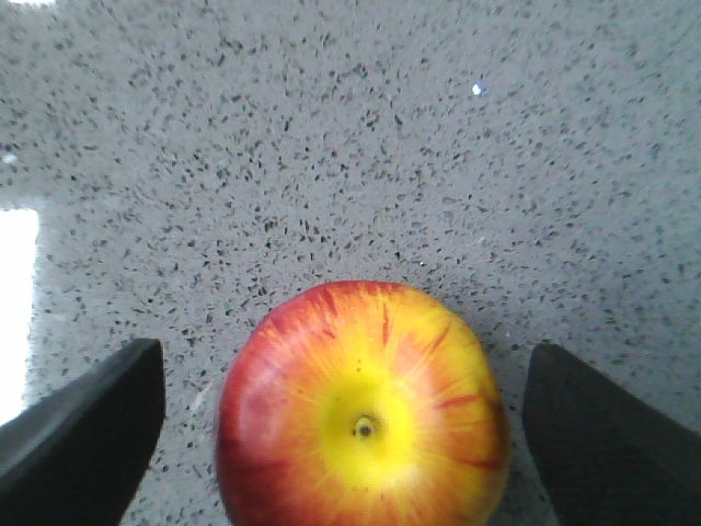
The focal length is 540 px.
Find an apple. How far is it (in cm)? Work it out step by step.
Position in the image: (362, 419)
Endpoints: (220, 403), (501, 403)
Apparent span = 501 - 220 = 281 px
True span ≈ 6.2 cm
Distance = focal length * true span / apparent span = 540 * 6.2 / 281 = 11.9 cm
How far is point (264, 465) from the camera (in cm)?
11.2
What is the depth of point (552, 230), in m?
0.193
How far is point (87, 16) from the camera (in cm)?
20.1
